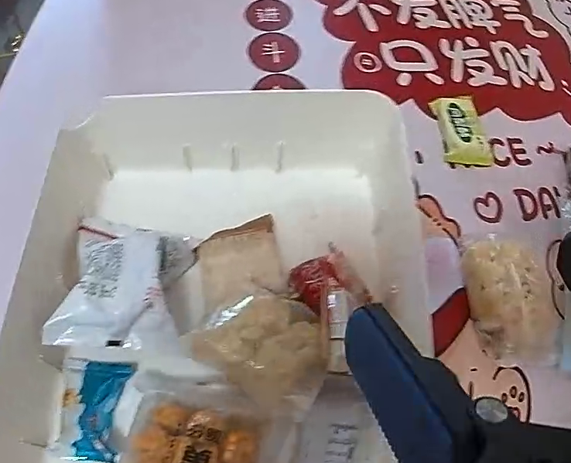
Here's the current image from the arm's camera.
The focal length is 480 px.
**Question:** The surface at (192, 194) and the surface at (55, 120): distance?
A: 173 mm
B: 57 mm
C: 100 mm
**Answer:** A: 173 mm

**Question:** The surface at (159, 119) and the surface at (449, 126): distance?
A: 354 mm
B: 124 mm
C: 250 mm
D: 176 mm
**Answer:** C: 250 mm

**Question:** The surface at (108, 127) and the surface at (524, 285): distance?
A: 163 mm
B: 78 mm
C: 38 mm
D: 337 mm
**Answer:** D: 337 mm

